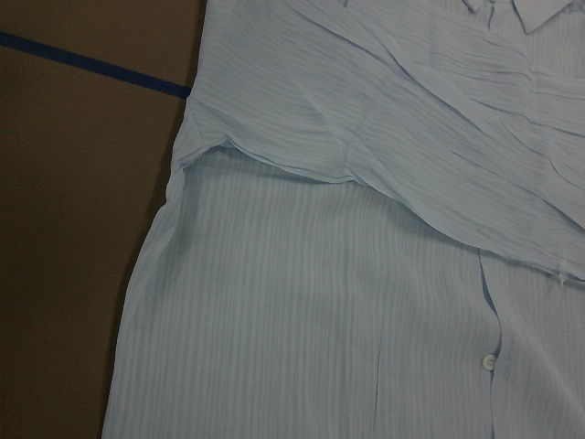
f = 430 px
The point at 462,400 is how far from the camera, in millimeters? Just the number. 309
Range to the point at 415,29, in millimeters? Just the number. 384
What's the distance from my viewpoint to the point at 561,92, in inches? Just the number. 16.3
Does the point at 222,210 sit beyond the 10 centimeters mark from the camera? yes
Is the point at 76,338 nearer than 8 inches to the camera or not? no
